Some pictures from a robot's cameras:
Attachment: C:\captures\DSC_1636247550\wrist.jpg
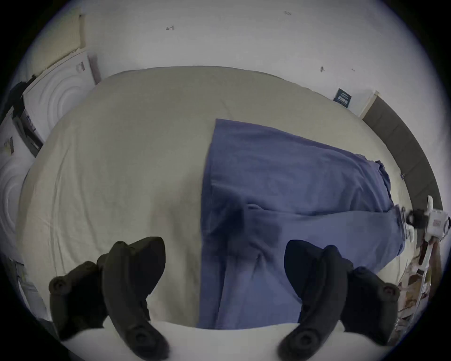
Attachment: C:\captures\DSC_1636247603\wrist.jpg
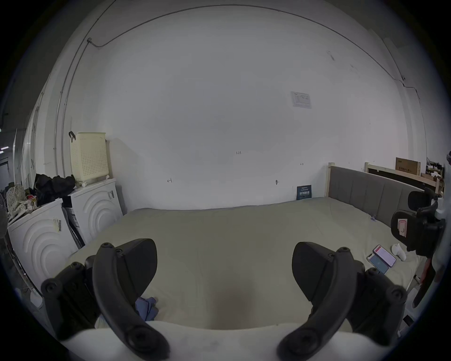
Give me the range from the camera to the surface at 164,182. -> 45.3 inches or so.
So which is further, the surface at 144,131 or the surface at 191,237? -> I think the surface at 144,131.
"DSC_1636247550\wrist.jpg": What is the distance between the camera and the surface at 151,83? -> Close to 13.9 inches.
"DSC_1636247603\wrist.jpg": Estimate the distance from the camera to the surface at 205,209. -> Maybe 47.0 inches.
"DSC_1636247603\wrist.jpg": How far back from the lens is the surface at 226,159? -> The surface at 226,159 sits about 43.9 inches away.
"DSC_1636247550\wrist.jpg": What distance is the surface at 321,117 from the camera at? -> It's about 14.5 inches away.
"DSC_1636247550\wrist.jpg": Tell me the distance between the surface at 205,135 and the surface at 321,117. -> I'd say 17.4 inches.
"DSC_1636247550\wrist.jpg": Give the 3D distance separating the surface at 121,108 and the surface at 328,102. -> Straight line: 40.4 inches.
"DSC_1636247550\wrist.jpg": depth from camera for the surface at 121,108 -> I'd say 9.8 inches.
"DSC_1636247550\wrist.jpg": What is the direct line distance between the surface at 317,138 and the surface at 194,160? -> Looks like 11.9 inches.
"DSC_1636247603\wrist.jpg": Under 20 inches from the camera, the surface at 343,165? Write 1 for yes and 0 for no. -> 0
